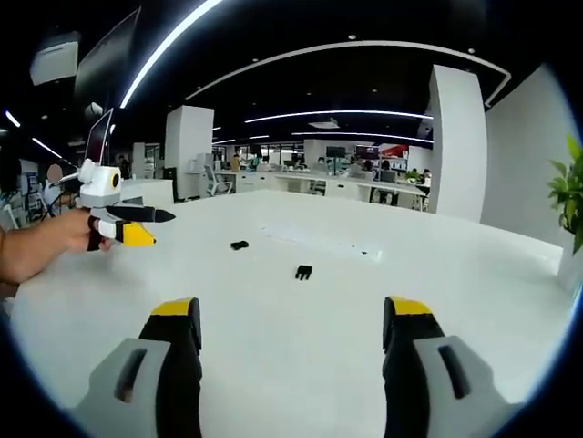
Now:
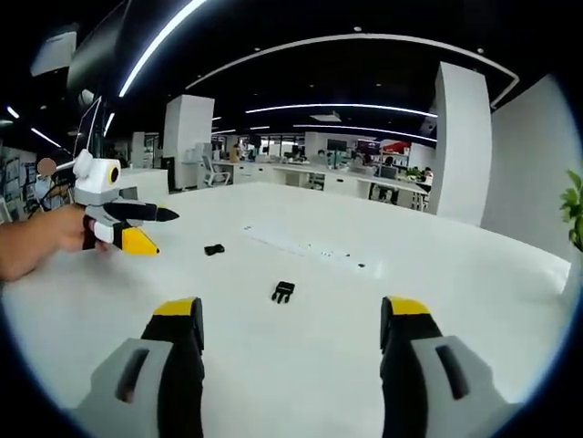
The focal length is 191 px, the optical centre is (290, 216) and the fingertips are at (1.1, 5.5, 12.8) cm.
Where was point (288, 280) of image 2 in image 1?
[306, 264]
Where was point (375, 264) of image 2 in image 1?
[376, 251]
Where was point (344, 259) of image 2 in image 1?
[350, 249]
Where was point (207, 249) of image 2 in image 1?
[233, 245]
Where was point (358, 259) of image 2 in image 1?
[361, 248]
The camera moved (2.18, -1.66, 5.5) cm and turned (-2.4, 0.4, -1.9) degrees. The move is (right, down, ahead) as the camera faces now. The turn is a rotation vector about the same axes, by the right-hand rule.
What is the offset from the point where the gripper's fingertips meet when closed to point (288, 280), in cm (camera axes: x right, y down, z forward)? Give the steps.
Same point in image 1: (306, 264)
Lens distortion: small
With the camera's turn undone = (306, 264) rotated by (2.4, -0.4, 1.9) degrees = (303, 256)
Shift in y = 256 - 280 = -24 px
Pixels from centre = 256 - 216 = 40 px
Depth = (focal length * move down - pixels from centre * move ahead) / shift = (191 * (-1.66) - 40 * 5.5) / (-24) = (-317.06 - 220) / (-24) = -537.06 / (-24) = 22.4 cm
Right of the camera ≈ -0.3 cm
Down from the camera ≈ 7.8 cm
Offset = (right, down, depth) - fingertips = (-0.3, 7.8, 22.4) - (1.1, 5.5, 12.8) = (-1.4, 2.3, 9.6) cm
Between the fingers? no
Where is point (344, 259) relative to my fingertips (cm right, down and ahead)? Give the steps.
Same point in image 1: (350, 249)
Lens distortion: small
With the camera's turn undone = (350, 249) rotated by (2.4, -0.4, 1.9) degrees = (347, 243)
Shift in y = 243 - 259 = -16 px
Pixels from centre = 243 - 216 = 27 px
Depth = (focal length * move down - pixels from centre * move ahead) / shift = (191 * (-1.66) - 27 * 5.5) / (-16) = (-317.06 - 148.5) / (-16) = -465.56 / (-16) = 29.1 cm
Right of the camera ≈ 8.7 cm
Down from the camera ≈ 6.8 cm
Offset = (right, down, depth) - fingertips = (8.7, 6.8, 29.1) - (1.1, 5.5, 12.8) = (7.6, 1.3, 16.3) cm
Between the fingers? no
